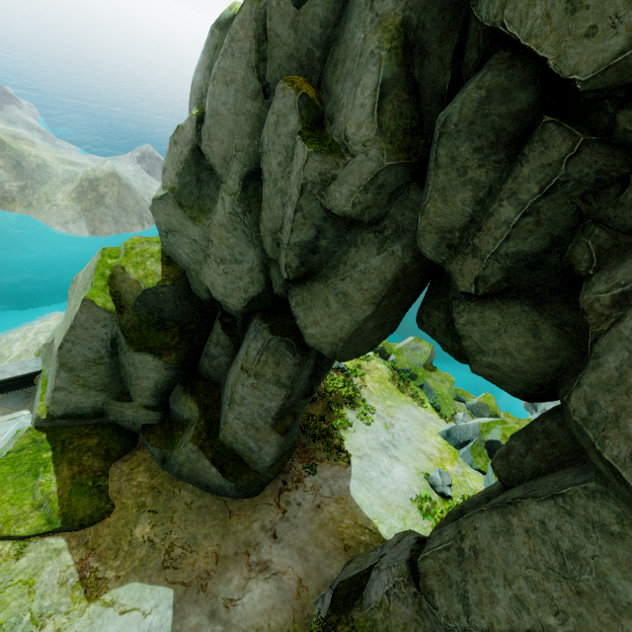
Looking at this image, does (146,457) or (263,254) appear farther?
(146,457)

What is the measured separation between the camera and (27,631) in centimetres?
788

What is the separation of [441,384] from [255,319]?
2054 cm

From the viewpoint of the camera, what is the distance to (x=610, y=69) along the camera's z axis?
8.21 feet

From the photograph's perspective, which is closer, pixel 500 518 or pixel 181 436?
pixel 500 518

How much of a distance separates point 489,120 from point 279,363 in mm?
7490

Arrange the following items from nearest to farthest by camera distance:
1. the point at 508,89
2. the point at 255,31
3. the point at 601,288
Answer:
the point at 601,288 < the point at 508,89 < the point at 255,31

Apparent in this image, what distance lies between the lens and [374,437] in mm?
16031

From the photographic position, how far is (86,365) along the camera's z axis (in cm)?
1054

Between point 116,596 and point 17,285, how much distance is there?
1361 inches

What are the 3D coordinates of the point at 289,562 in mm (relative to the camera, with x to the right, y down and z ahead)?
(-809, 7614, 9766)

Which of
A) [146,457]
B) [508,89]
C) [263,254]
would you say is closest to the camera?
[508,89]

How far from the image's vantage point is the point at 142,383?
1085 cm

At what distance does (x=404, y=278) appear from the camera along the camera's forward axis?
19.1 ft

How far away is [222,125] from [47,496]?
459 inches

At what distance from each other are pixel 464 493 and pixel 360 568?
26.7 ft

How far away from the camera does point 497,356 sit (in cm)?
474

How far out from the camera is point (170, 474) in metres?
11.4

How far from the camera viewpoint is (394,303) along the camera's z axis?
21.1ft

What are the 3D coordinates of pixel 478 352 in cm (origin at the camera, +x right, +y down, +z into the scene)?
(253, 56, 493)

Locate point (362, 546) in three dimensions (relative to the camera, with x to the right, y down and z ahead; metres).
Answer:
(1.49, 7.34, 10.06)

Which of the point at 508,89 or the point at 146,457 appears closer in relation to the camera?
the point at 508,89

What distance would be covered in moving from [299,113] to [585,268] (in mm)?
4667
